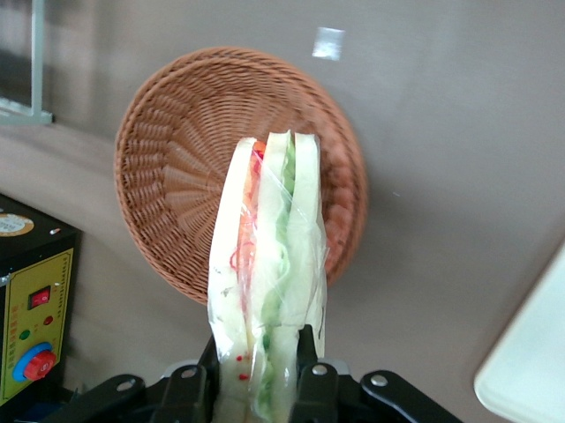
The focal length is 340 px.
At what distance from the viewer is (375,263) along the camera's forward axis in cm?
40.9

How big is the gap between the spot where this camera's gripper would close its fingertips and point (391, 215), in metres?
0.267

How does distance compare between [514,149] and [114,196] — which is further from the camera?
[114,196]

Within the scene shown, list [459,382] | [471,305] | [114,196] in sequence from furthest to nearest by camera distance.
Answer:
1. [114,196]
2. [459,382]
3. [471,305]

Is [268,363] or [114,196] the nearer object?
[268,363]

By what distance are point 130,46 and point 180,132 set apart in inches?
4.88

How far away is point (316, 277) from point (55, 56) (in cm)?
49.9

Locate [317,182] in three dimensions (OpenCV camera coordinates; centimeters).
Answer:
(1.7, -1.7, 17.7)

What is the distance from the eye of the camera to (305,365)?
12.0cm

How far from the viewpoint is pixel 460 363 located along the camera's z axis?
1.357ft

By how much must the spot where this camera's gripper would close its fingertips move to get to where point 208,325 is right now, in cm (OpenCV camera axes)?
(-10.0, 10.8, 33.8)

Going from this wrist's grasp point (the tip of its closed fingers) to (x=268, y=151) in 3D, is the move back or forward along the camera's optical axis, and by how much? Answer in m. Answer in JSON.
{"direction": "forward", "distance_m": 0.023}

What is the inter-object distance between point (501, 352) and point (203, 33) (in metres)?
0.505

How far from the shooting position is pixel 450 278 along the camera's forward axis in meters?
0.390

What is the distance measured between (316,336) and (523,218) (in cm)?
32.1

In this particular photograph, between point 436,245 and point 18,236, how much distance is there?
0.532 m

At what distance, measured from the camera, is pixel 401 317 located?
418 millimetres

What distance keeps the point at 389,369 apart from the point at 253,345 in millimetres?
375

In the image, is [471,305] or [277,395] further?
[471,305]

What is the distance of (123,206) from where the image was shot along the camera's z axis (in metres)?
0.415

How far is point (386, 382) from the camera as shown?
0.104m

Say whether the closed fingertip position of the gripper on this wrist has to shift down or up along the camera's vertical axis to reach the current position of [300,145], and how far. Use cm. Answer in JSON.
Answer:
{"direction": "up", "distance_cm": 9.2}

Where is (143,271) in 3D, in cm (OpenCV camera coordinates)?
(-21.1, 8.2, 50.8)

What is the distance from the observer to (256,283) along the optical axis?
0.142 meters

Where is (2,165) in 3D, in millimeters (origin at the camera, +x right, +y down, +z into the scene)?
(-437, -80, 526)

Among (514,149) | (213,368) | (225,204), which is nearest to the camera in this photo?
(213,368)

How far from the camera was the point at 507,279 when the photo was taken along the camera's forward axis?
37.5 centimetres
